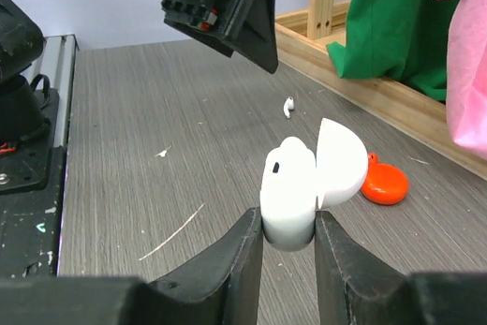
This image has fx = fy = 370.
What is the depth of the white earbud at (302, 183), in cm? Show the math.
Actual size ≈ 4.9 cm
Edges: (263, 227), (350, 131)
Size in pixels = √((350 − 263)² + (227 − 131)²) = 130 px
Distance = focal length × actual size / size in pixels = 370 × 4.9 / 130 = 13.9 cm
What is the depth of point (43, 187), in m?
0.36
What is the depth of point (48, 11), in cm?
60.3
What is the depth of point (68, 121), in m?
0.46
